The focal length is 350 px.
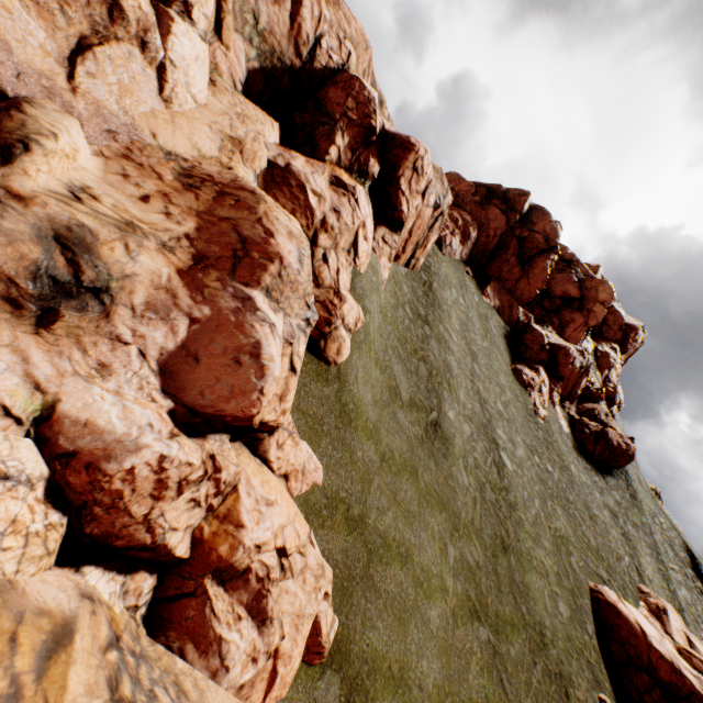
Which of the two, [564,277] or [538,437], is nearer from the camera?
[538,437]

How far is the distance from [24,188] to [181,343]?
3334 millimetres

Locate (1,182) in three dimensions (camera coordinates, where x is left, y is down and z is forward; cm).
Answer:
(538, -259, 540)

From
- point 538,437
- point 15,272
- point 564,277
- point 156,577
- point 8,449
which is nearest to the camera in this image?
point 8,449

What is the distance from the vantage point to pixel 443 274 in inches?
1179

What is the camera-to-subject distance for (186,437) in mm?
6336

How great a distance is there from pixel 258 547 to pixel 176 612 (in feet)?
6.10

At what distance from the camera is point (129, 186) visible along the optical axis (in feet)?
24.5

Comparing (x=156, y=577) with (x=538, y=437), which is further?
(x=538, y=437)

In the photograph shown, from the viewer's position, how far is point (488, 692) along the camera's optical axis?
46.3 ft

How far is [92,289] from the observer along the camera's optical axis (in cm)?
601

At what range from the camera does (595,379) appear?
5172 cm

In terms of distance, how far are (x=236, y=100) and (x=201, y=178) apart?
5377 millimetres

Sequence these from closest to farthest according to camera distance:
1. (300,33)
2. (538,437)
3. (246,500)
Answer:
(246,500), (300,33), (538,437)

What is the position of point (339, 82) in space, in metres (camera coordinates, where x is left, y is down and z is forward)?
(0.56, -12.94, 16.94)

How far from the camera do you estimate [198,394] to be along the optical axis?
21.6 feet

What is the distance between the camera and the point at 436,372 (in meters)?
21.3

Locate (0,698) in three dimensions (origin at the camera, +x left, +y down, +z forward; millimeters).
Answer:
(3438, 3395, 3443)

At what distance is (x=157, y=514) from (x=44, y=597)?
1675 mm

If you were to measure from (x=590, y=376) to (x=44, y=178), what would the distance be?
58111mm

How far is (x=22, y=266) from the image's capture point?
5266mm

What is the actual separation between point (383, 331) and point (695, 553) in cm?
6790
